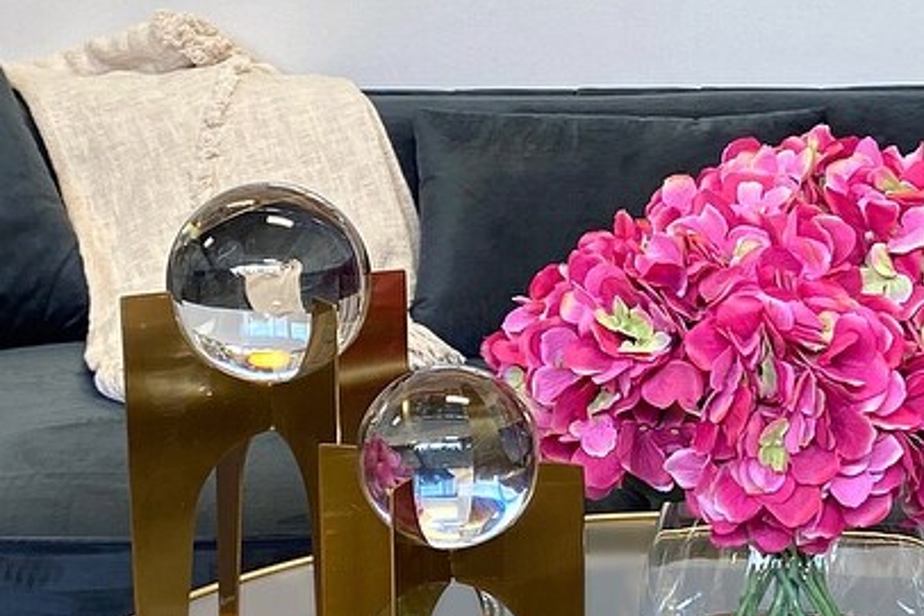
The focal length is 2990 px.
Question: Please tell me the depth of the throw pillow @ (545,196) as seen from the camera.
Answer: about 2850 mm

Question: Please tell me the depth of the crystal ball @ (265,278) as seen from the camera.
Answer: about 1706 mm

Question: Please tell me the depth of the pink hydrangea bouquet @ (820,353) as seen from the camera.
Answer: about 1622 mm

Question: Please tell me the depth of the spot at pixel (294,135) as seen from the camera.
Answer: about 2894 mm

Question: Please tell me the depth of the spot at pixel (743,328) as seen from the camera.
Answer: about 1614 mm

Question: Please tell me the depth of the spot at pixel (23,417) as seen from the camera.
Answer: about 2515 mm

